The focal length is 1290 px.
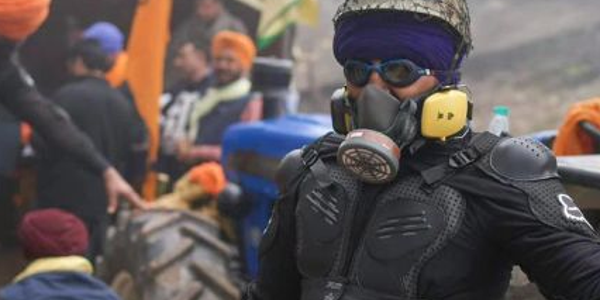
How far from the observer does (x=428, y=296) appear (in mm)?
2429

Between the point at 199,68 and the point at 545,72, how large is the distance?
45.0 feet

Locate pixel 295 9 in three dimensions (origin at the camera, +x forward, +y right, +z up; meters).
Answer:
(11.14, -0.04, 1.22)

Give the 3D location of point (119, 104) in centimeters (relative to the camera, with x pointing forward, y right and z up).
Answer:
(781, -109, 27)

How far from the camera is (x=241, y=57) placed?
834cm

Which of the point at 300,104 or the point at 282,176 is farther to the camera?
the point at 300,104

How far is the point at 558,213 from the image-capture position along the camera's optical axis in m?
2.41

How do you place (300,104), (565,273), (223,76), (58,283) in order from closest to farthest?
(565,273) < (58,283) < (223,76) < (300,104)

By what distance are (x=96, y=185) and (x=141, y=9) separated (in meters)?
2.12

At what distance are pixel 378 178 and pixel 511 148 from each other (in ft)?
0.92

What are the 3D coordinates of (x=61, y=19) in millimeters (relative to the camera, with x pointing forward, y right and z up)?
(13031, -2395, 1316)

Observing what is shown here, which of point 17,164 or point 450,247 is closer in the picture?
point 450,247

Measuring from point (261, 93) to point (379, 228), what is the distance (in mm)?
3589

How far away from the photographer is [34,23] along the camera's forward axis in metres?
5.49

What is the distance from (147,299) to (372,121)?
2.93 metres

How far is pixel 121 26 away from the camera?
13256 mm

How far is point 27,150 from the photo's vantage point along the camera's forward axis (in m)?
9.62

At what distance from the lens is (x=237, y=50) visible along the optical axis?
8.31 m

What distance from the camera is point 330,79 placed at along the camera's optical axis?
72.7 feet

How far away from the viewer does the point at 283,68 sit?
5.91m

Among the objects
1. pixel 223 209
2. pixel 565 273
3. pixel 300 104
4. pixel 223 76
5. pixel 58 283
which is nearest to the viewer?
pixel 565 273

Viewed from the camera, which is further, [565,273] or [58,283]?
[58,283]

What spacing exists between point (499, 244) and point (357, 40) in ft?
1.59
